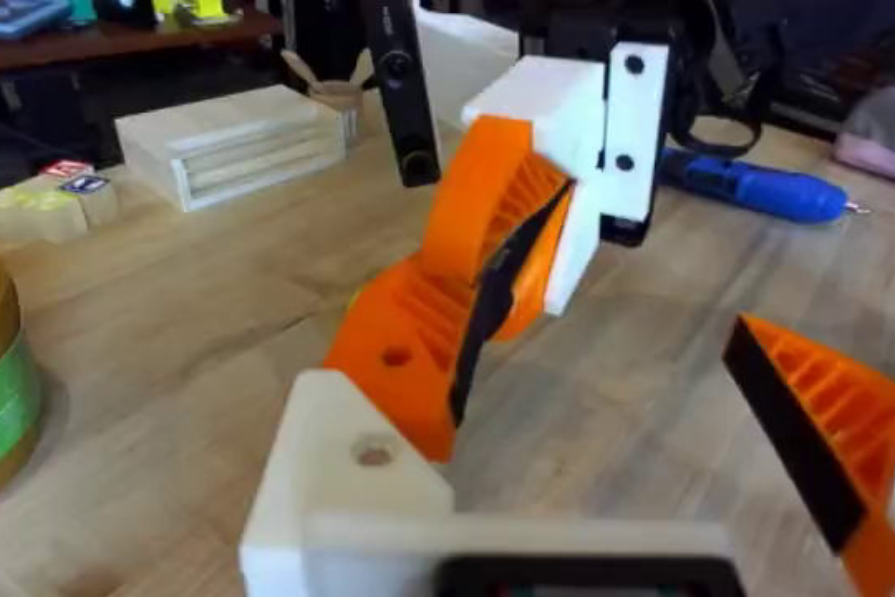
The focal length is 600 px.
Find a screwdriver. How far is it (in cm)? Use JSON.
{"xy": [789, 196], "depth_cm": 60.7}
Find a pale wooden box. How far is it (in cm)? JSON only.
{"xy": [217, 148], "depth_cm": 57.0}
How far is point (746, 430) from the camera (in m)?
0.393
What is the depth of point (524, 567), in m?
0.078
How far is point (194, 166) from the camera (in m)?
0.555
